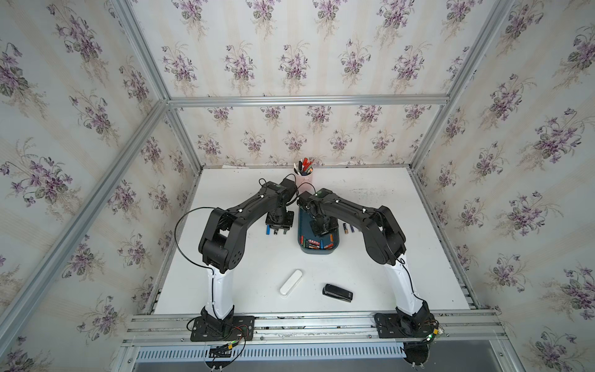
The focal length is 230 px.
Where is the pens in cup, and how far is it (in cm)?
(304, 168), 109.1 cm
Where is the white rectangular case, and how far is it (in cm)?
(286, 288), 79.6 cm
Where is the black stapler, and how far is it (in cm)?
(329, 290), 79.1 cm
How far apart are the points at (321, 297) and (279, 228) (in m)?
0.29
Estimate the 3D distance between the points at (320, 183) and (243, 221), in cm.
68.7
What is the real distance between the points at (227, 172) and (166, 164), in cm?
30.9
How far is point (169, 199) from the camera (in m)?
1.01
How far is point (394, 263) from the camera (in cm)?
58.6
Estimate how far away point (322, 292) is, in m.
0.82
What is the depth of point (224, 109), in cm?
101.6
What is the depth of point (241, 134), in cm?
111.6
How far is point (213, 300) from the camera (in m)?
0.60
